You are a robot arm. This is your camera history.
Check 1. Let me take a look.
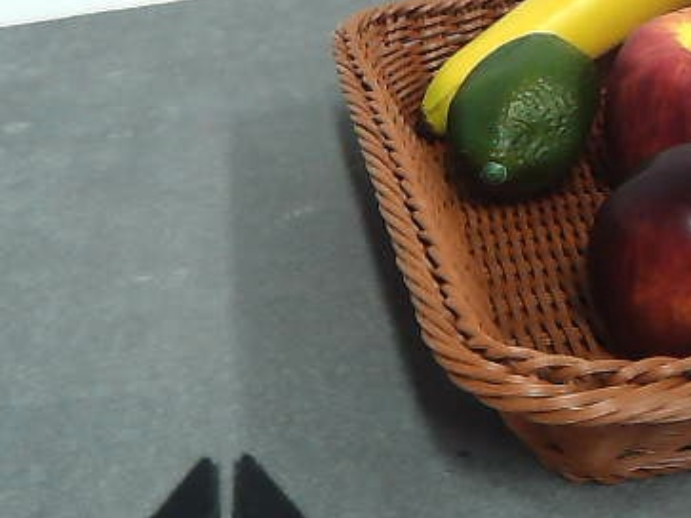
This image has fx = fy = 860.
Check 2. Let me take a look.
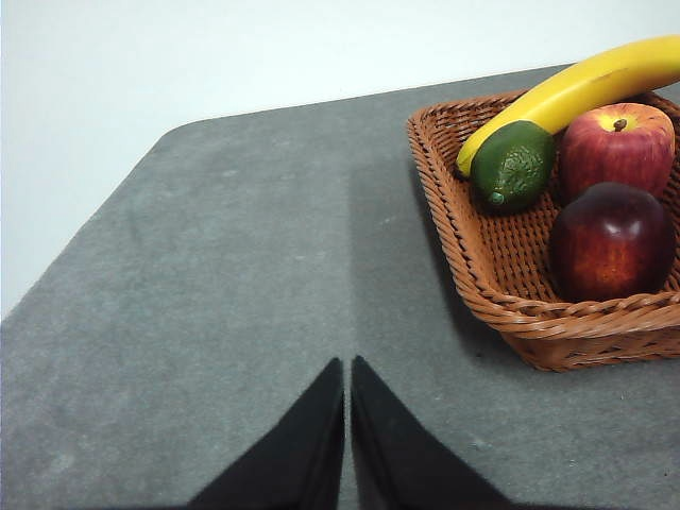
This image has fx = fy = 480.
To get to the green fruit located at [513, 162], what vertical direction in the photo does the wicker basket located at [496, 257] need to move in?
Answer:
up
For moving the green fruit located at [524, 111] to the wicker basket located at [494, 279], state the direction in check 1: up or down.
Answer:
down
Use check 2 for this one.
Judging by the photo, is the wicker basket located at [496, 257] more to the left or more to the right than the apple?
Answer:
left
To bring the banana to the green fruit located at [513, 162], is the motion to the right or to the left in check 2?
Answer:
left
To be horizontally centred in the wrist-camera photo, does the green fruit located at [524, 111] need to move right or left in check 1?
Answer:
left
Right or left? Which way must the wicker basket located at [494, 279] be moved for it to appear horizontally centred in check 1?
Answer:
left
